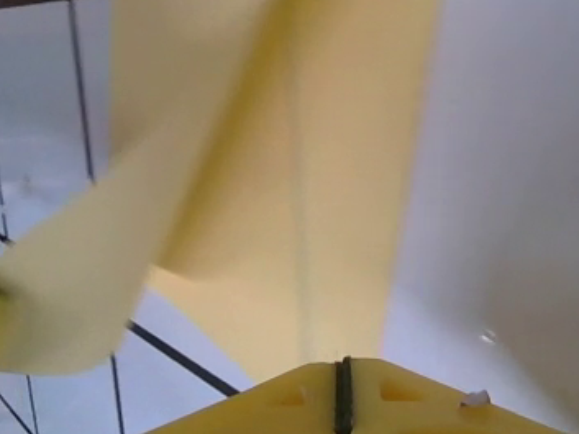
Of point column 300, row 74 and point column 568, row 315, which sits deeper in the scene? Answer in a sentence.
Seen from the camera, of point column 300, row 74 and point column 568, row 315 the further one is point column 300, row 74.
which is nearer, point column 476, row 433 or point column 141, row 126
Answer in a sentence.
Checking point column 476, row 433 against point column 141, row 126, the one with less depth is point column 476, row 433.
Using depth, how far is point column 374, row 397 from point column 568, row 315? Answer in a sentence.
Point column 568, row 315 lies at a distance from point column 374, row 397 of about 3.0 cm.
